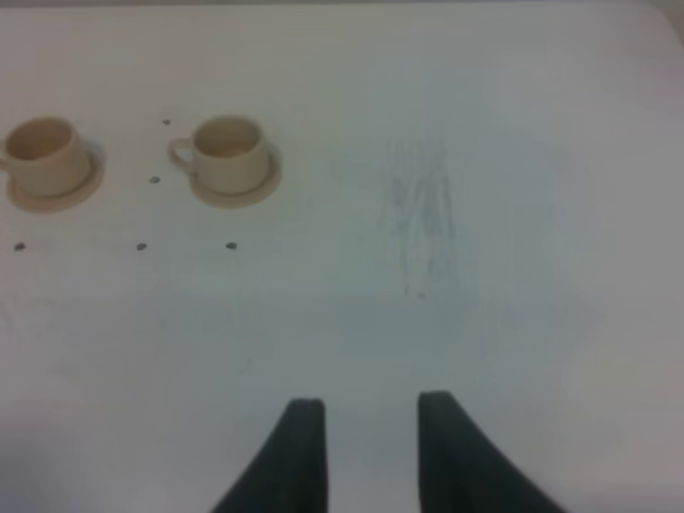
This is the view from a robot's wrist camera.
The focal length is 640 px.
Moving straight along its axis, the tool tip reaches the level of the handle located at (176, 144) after 41.0 centimetres.
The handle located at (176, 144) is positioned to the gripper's left.
